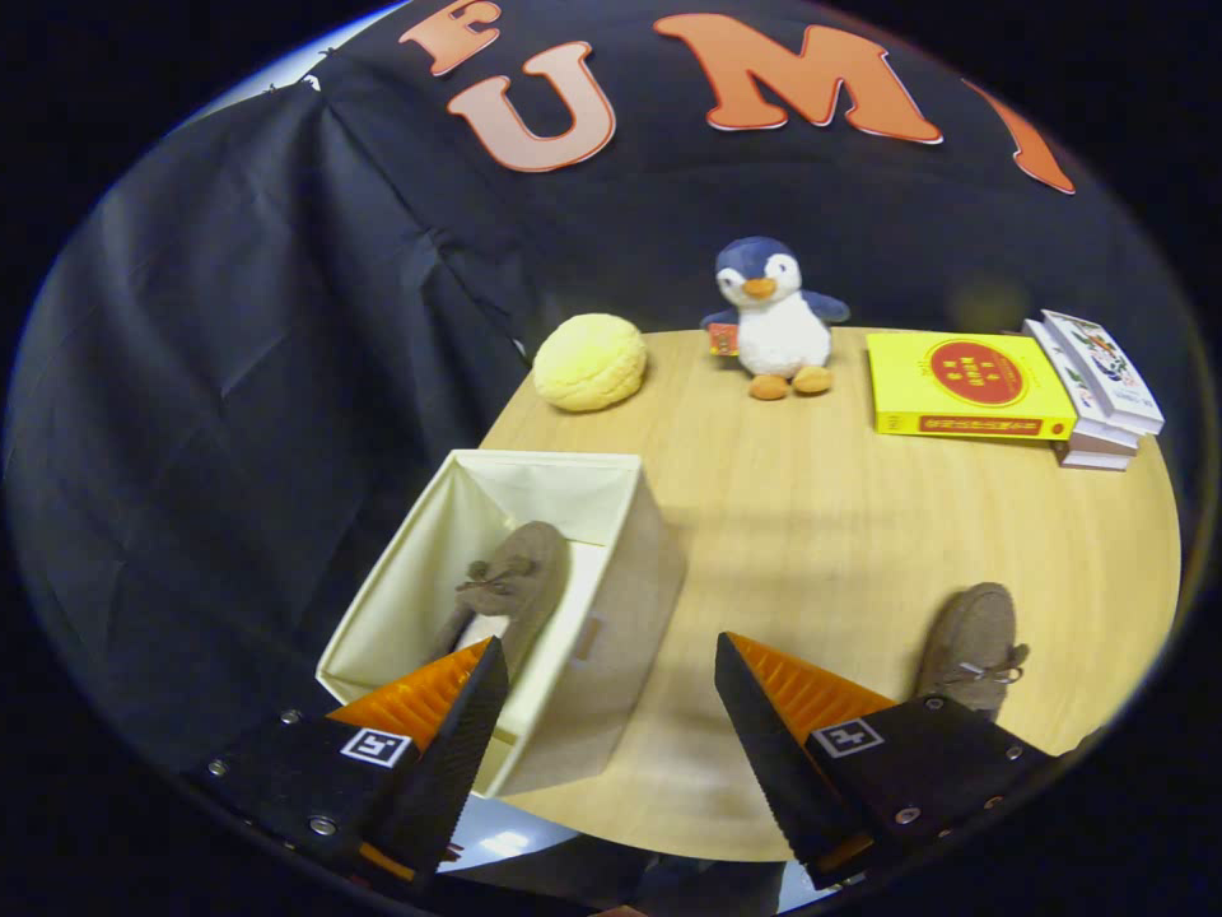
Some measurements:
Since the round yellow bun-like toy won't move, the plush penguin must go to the left in the image to meet it.
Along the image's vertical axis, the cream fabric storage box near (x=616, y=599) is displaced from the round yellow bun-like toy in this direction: down.
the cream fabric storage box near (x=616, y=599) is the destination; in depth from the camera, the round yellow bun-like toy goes closer
